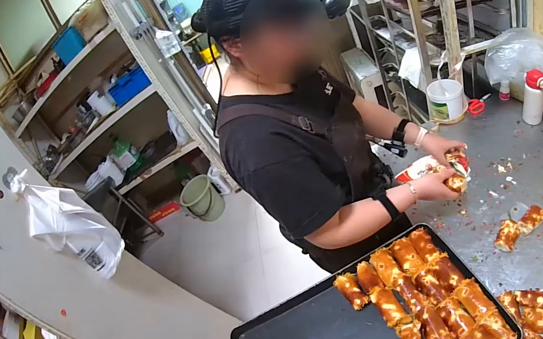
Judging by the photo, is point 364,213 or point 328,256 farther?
point 328,256

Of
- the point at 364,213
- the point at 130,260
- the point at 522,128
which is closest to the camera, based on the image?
the point at 364,213

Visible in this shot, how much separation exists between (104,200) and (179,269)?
0.738m

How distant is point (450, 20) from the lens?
0.716m

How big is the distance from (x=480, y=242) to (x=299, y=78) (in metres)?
0.595

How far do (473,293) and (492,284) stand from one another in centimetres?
8.6

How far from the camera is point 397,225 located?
72.3 cm

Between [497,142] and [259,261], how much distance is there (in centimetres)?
153.6

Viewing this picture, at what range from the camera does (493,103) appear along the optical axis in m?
0.851

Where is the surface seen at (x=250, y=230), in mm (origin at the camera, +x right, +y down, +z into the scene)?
(-161, 427, 2123)

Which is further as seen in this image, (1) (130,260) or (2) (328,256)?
(1) (130,260)

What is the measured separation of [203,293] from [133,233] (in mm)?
1263

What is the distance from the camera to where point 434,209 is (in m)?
0.718

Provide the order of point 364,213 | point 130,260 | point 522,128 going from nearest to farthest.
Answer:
1. point 364,213
2. point 522,128
3. point 130,260

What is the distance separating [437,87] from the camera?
885 millimetres

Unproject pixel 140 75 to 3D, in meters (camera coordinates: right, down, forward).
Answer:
(-0.841, -0.569, 1.660)

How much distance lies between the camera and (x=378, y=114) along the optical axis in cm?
82.0

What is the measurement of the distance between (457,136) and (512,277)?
0.510 meters

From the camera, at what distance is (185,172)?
2633 millimetres

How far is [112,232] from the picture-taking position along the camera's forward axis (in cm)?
87.9

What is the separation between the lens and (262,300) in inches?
62.50

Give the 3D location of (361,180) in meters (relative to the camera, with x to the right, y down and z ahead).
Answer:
(0.206, 0.025, 0.663)

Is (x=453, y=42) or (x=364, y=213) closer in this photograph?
(x=364, y=213)
